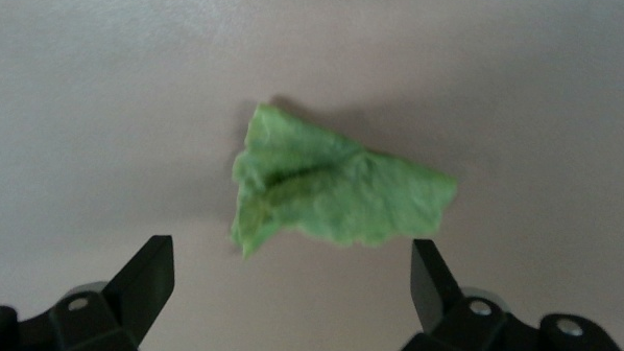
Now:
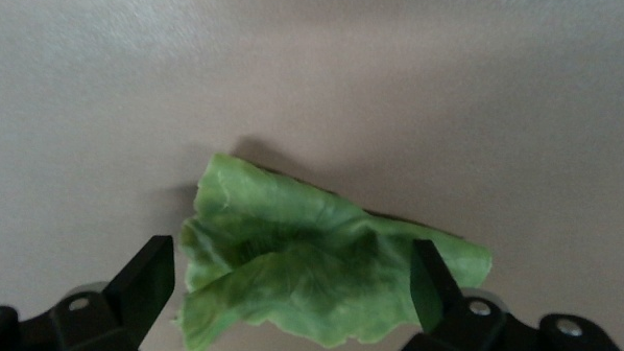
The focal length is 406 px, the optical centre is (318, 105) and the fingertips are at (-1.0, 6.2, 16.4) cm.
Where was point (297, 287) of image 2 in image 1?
[316, 202]
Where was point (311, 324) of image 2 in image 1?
[327, 229]
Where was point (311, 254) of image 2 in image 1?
[326, 177]
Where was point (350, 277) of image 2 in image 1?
[355, 195]
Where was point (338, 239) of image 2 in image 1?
[346, 166]
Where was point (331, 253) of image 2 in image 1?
[341, 176]
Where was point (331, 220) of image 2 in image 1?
[340, 152]
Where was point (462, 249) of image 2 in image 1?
[434, 176]
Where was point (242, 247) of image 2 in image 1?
[278, 175]
